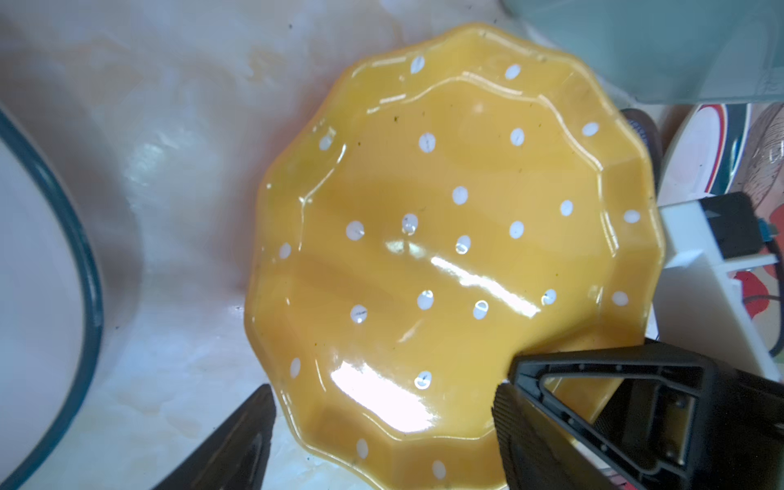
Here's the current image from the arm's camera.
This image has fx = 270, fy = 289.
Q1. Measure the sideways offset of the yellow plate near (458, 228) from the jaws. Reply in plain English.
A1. The TCP must translate sideways to align with the yellow plate, by 1.4 inches right.

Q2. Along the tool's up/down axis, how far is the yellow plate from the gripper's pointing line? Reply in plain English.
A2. The gripper's vertical error to the yellow plate, expressed in its own frame, is 1.3 inches up.

